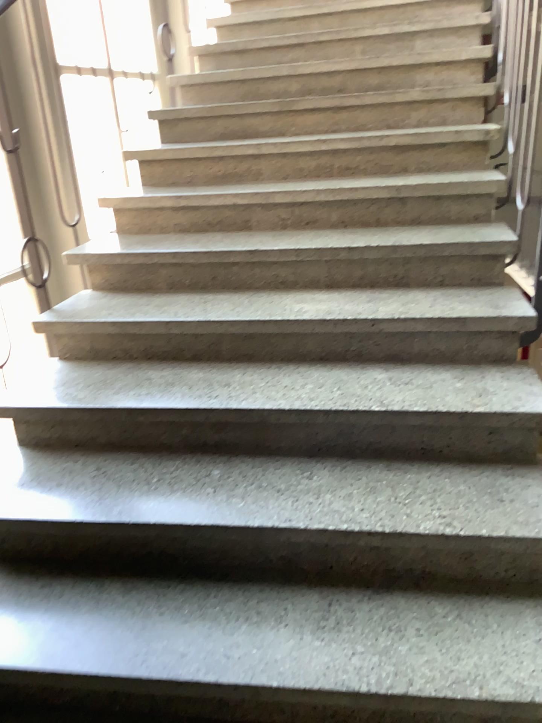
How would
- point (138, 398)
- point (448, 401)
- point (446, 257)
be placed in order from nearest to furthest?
point (448, 401) → point (138, 398) → point (446, 257)

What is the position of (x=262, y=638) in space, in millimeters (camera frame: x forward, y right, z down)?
(1196, -15, 569)

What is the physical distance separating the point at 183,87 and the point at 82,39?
608 mm

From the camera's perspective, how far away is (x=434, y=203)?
2.11m

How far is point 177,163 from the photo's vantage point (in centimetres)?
247

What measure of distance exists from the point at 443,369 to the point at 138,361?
0.90 meters

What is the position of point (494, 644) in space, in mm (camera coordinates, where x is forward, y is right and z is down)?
(1145, 430, 556)

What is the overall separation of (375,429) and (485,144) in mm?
1329

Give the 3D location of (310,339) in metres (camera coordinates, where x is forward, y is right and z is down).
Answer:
(1.80, 0.12, -0.04)

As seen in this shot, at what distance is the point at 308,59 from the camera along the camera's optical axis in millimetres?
2967

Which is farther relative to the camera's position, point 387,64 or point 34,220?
point 387,64

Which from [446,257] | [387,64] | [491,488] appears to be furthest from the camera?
[387,64]

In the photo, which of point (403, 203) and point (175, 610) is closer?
point (175, 610)

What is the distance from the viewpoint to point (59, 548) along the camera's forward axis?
1.50 m

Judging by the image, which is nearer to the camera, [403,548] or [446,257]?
[403,548]

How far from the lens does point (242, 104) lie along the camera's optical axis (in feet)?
8.96

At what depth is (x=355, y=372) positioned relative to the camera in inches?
64.1

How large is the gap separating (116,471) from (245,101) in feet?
6.34

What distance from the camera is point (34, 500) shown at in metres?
1.53

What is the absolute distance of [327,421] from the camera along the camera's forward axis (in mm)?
1625

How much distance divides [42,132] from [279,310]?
4.39ft

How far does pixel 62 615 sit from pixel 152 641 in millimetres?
217

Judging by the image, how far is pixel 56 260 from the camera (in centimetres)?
232
